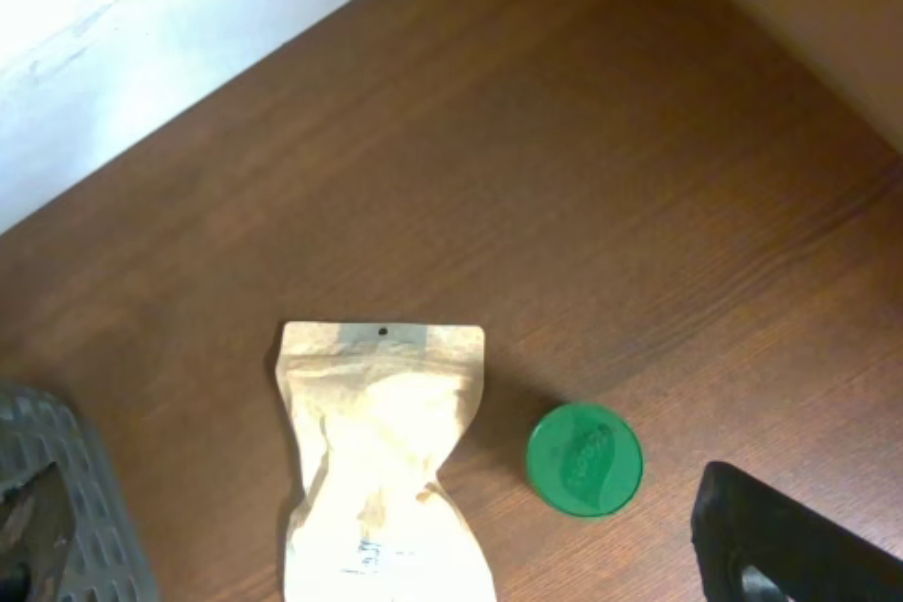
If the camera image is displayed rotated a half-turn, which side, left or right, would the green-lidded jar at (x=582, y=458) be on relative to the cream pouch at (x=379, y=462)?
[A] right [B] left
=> B
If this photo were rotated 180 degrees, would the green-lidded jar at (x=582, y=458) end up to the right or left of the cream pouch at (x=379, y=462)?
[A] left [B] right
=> A
